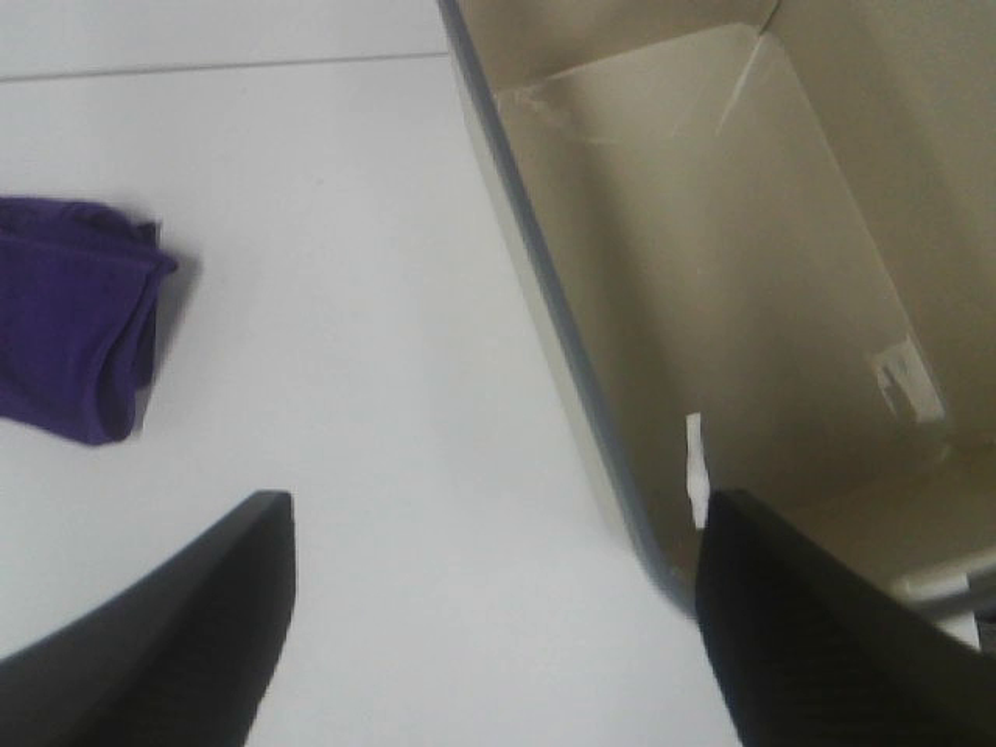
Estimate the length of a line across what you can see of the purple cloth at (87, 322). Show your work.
Actual size ≈ 14.7 cm
Opposite edges: (87, 203), (87, 442)
Size in the image = 442 − 203 = 239 px
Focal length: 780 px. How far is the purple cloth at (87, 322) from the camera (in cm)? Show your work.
Distance = focal length × actual size / size in the image = 780 × 14.7 / 239 = 48.0 cm
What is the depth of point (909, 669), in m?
0.072
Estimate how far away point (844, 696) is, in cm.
7.9
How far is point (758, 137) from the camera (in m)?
0.496
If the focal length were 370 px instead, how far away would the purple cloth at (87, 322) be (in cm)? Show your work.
Distance = focal length × actual size / size in the image = 370 × 14.7 / 239 = 22.8 cm
